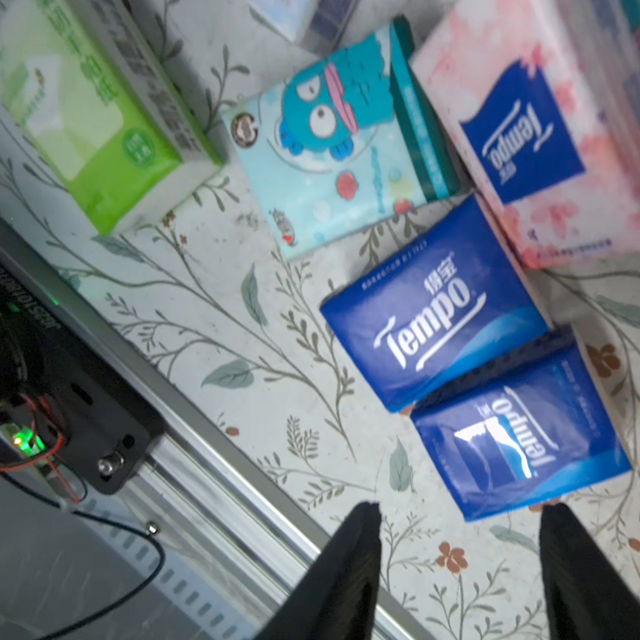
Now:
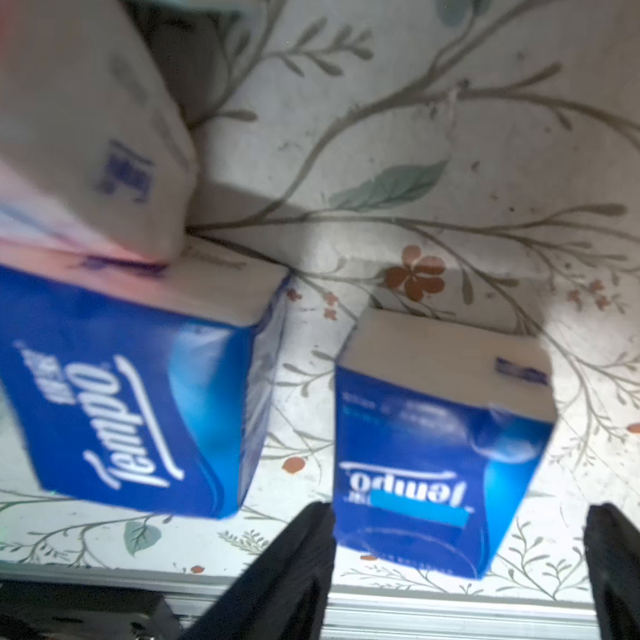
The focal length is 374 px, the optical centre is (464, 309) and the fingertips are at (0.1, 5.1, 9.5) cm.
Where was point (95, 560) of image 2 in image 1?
[168, 366]
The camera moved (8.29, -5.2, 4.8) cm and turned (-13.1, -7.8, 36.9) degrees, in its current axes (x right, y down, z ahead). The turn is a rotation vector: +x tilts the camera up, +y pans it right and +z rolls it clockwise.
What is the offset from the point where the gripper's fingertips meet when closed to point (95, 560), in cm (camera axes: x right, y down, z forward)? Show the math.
In image 1: (168, 366)
Lens distortion: small
Corrected for the turn = (168, 366) rotated by (13.1, 7.8, -36.9) degrees = (308, 414)
Disparity in x = 308 - 95 = 213 px
Pixels from centre = 308 - 464 = -156 px
Depth = (focal length * move right - pixels from centre * move ahead) / disparity = (374 * 8.29 - (-156) * 4.8) / 213 = (3100.46 - (-748.8)) / 213 = 3849.26 / 213 = 18.1 cm
Right of the camera: about -17.9 cm
Down from the camera: about 11.4 cm
From the fingertips = (right, down, depth) - fingertips = (-17.9, 11.4, 18.1) - (0.1, 5.1, 9.5) = (-18.0, 6.3, 8.6) cm
Between the fingers? no
